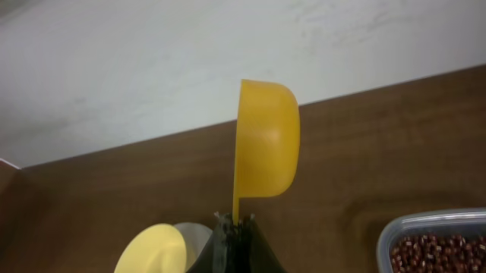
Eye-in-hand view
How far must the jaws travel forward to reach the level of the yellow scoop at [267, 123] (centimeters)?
roughly 1.7 cm

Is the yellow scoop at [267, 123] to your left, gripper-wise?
nope

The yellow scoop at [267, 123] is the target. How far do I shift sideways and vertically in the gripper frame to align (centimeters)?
right: 1.0 cm, up: 3.6 cm

